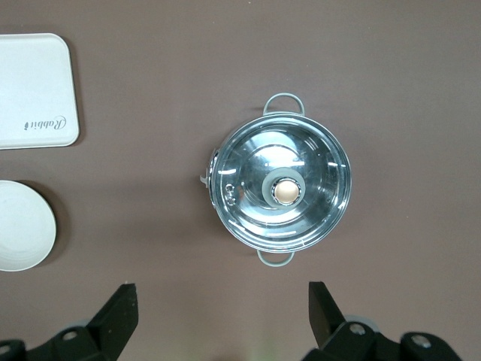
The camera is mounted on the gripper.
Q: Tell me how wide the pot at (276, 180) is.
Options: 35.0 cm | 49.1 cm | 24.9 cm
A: 24.9 cm
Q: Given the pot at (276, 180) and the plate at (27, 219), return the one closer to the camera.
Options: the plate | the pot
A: the pot
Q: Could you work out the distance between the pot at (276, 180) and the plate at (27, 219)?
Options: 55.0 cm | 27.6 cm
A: 55.0 cm
